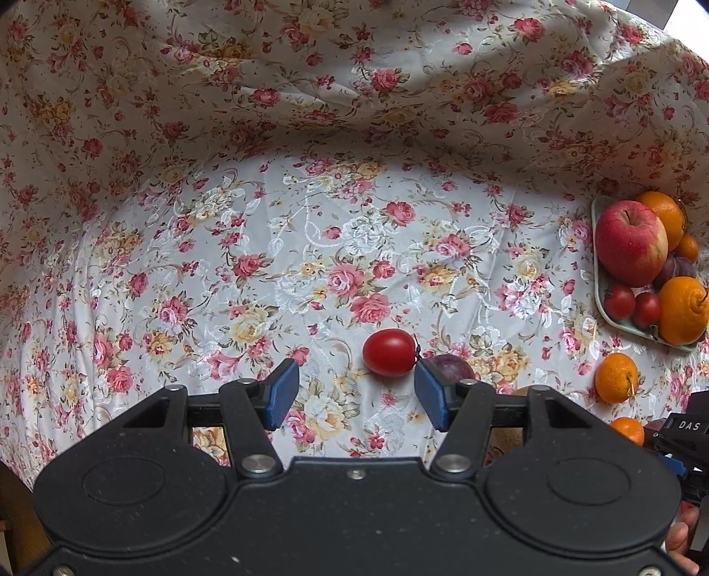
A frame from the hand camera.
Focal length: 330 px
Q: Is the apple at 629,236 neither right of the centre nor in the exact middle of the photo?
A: no
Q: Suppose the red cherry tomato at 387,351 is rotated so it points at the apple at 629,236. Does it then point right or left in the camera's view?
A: right
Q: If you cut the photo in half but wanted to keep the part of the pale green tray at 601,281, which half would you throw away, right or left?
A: left
